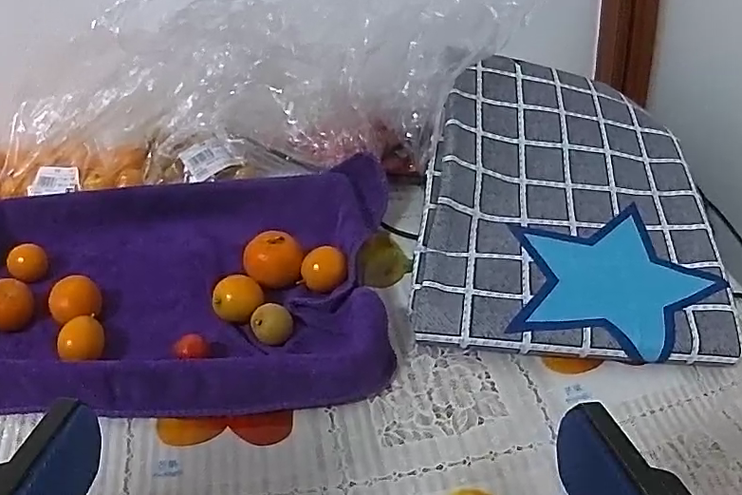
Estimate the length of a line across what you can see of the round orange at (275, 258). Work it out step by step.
True size ≈ 4.3 cm
Endpoints: (242, 258), (303, 258)
Size in the image = 303 - 242 = 61 px
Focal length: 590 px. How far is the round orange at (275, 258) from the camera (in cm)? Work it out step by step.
Distance = focal length * true size / size in the image = 590 * 4.3 / 61 = 41.6 cm
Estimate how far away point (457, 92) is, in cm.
50.9
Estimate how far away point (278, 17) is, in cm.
44.3
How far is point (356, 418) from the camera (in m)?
0.33
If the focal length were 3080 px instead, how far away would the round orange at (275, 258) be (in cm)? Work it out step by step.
Distance = focal length * true size / size in the image = 3080 * 4.3 / 61 = 217.1 cm
